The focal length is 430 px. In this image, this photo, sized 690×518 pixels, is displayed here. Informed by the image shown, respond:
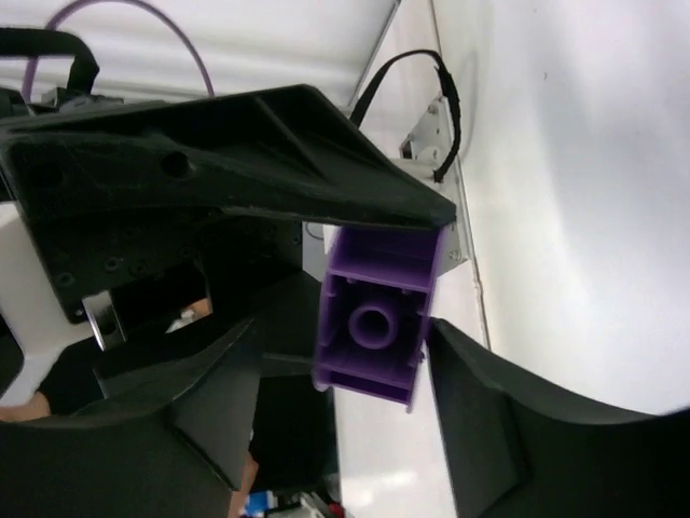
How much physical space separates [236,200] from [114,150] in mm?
34

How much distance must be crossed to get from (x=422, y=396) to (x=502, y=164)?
30.1 centimetres

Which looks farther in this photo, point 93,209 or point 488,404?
point 93,209

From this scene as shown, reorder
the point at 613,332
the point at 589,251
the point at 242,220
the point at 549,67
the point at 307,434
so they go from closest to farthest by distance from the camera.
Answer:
the point at 242,220 < the point at 613,332 < the point at 589,251 < the point at 549,67 < the point at 307,434

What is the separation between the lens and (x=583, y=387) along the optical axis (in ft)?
0.983

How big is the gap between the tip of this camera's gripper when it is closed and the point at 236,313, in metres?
0.060

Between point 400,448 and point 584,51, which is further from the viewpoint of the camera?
point 400,448

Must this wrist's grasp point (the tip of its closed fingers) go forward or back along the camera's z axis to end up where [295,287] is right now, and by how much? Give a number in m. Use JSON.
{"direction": "forward", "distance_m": 0.052}

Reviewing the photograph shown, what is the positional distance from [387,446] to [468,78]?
1.717 feet

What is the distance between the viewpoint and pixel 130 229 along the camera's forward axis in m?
0.147

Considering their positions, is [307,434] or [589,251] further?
[307,434]

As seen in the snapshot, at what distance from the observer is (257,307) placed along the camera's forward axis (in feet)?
0.620

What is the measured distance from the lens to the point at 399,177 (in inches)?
5.43

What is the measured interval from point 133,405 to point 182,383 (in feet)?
0.042

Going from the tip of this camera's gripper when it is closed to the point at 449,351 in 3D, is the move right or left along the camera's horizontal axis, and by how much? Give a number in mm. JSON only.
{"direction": "right", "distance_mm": 30}

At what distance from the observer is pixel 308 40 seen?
73.0 cm

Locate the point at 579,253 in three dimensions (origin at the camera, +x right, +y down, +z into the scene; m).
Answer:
(0.164, -0.008, 0.305)

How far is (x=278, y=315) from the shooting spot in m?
0.184

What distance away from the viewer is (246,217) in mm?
178

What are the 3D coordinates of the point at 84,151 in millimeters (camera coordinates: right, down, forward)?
(-71, -30, 112)

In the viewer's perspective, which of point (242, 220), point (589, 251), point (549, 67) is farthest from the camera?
point (549, 67)

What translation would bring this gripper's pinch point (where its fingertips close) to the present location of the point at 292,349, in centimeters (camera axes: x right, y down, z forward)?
(-2.1, 1.2, 1.8)

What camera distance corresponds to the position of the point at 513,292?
14.79 inches

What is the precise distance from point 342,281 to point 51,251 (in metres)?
0.092

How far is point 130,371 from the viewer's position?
15.7 centimetres

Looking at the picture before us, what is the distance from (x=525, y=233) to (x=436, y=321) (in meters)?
0.254

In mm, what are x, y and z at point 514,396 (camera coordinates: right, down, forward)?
(30, 25, 79)
